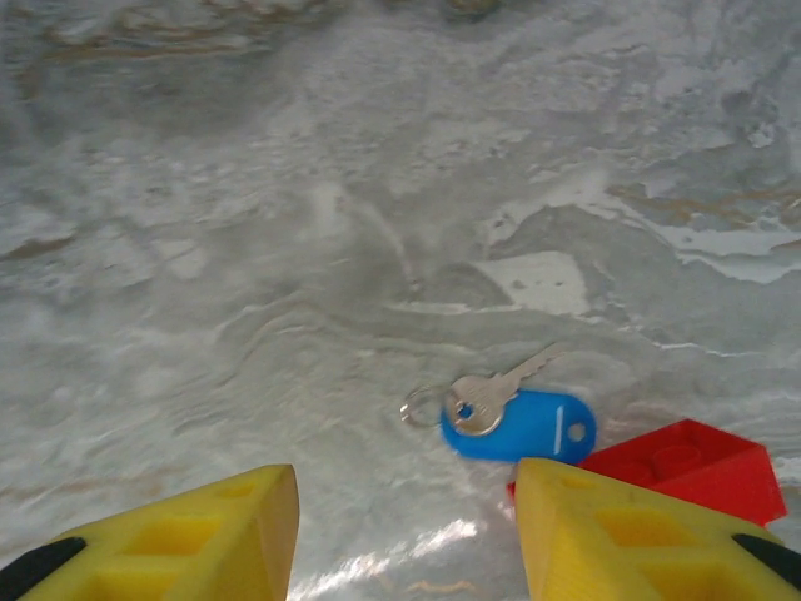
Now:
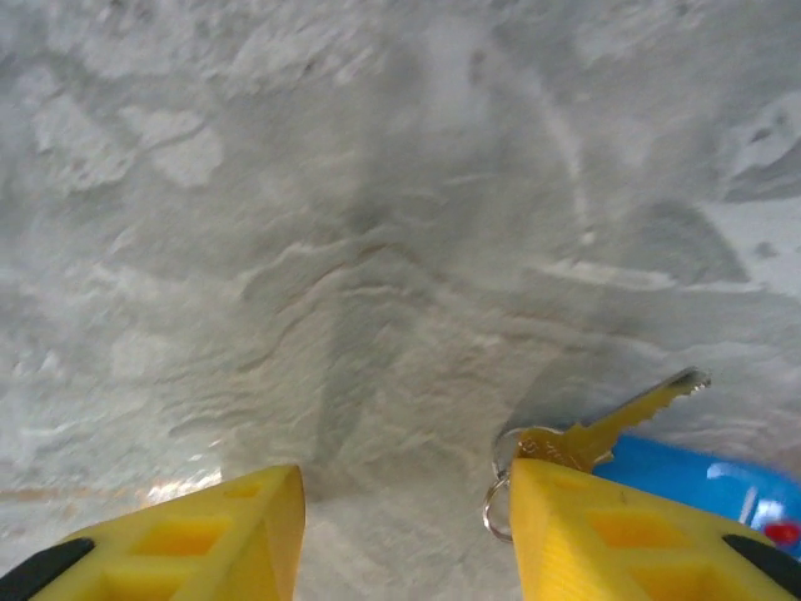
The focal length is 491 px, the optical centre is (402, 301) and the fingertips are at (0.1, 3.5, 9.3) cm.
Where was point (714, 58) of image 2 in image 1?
[463, 189]
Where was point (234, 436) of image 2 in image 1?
[214, 431]
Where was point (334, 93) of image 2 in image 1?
[265, 223]
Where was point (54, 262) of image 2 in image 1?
[108, 328]
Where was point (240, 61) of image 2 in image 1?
[215, 212]
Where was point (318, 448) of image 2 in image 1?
[267, 435]
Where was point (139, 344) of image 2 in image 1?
[155, 375]
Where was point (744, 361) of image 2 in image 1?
[524, 351]
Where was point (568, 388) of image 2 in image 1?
[419, 380]
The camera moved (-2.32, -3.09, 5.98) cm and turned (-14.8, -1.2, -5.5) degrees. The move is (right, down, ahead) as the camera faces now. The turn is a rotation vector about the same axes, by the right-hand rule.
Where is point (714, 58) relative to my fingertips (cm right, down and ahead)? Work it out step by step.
Same point in image 1: (463, 189)
Lens distortion: small
With the camera's turn undone = (463, 189) rotated by (14.8, 1.2, 5.5) degrees = (498, 51)
Parallax in x = 498 − 714 = -216 px
Pixels from centre = 498 − 402 = 96 px
Depth = (focal length × move right − pixels from centre × move ahead) / parallax = (491 × (-2.32) − 96 × 5.98) / (-216) = (-1139.12 − 574.08) / (-216) = -1713.2 / (-216) = 7.9 cm
Right of the camera = (x − centre x) × depth / focal length = (714 − 402) × 7.9 / 491 = 5.0 cm
Down from the camera = (y − centre y) × depth / focal length = (58 − 301) × 7.9 / 491 = -3.9 cm
Offset = (right, down, depth) − fingertips = (5.0, -3.9, 7.9) − (0.1, 3.5, 9.3) = (4.9, -7.4, -1.4) cm
Between the fingers? no
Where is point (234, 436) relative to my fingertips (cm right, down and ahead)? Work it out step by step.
Same point in image 1: (214, 431)
Lens distortion: small
With the camera's turn undone = (214, 431) rotated by (14.8, 1.2, 5.5) degrees = (226, 284)
Parallax in y = 284 − 436 = -152 px
Pixels from centre = 284 − 301 = -17 px
Depth = (focal length × move down − pixels from centre × move ahead) / parallax = (491 × (-3.09) − (-17) × 5.98) / (-152) = (-1517.19 − (-101.66)) / (-152) = -1415.53 / (-152) = 9.3 cm
Right of the camera = (x − centre x) × depth / focal length = (234 − 402) × 9.3 / 491 = -3.2 cm
Down from the camera = (y − centre y) × depth / focal length = (436 − 301) × 9.3 / 491 = 2.6 cm
Offset = (right, down, depth) − fingertips = (-3.2, 2.6, 9.3) − (0.1, 3.5, 9.3) = (-3.3, -0.9, 0.0) cm
Between the fingers? maybe
